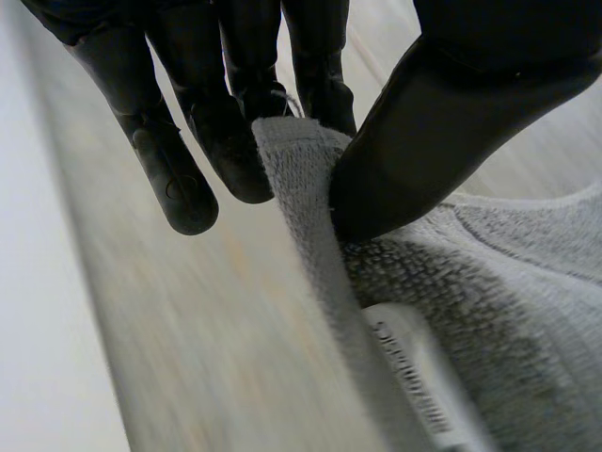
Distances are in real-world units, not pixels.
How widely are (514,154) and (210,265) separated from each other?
49.6 cm

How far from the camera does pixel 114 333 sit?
52.5 centimetres

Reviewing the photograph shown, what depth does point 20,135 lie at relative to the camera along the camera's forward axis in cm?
60.9

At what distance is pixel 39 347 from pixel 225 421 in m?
0.265

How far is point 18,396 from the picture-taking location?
47.1 cm

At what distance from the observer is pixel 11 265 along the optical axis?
51.0cm

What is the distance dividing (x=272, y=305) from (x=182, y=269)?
0.472 feet

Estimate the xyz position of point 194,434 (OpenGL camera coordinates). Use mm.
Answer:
(-141, -268, -479)

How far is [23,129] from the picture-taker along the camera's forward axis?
616 mm

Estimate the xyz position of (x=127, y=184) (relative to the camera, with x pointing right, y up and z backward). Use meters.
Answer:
(-0.280, 0.072, -0.591)

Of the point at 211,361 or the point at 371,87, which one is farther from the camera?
the point at 371,87

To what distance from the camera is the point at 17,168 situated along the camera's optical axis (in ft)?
1.907

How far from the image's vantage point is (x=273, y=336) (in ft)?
1.675

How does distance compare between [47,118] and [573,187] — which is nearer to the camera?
[573,187]

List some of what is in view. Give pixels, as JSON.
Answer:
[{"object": "label", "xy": [414, 377]}]

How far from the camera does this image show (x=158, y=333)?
520 mm

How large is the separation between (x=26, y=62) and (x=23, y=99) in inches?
3.23
